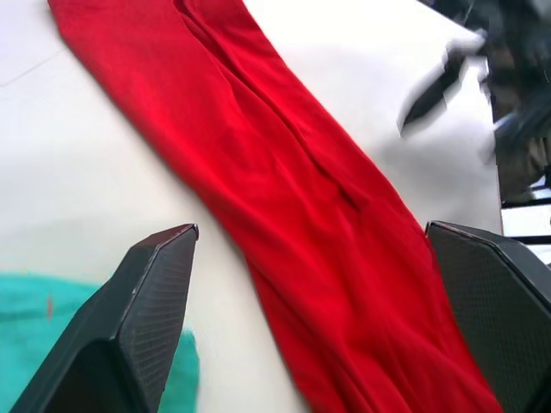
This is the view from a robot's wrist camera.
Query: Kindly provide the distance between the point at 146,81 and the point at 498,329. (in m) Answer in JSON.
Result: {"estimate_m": 0.263}
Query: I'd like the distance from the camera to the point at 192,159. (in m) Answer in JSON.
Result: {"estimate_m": 0.227}
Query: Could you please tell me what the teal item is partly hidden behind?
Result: The teal item is partly hidden behind the left gripper finger.
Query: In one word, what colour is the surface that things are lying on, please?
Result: White
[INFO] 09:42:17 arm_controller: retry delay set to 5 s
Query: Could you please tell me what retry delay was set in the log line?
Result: The retry delay was set to 5 s.
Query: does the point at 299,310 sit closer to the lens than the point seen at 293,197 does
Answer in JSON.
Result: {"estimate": true}
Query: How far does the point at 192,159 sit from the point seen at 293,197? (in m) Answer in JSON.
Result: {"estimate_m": 0.073}
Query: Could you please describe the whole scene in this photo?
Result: A long piece of red fabric runs diagonally across a pale, smooth surface, with a teal item partly in view at the lower left. Two dark gripper fingers reach in from the bottom corners. A blurry dark object, possibly part of another gripper, is at the upper right.
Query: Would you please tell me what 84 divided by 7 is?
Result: 84 divided by 7 is 12.
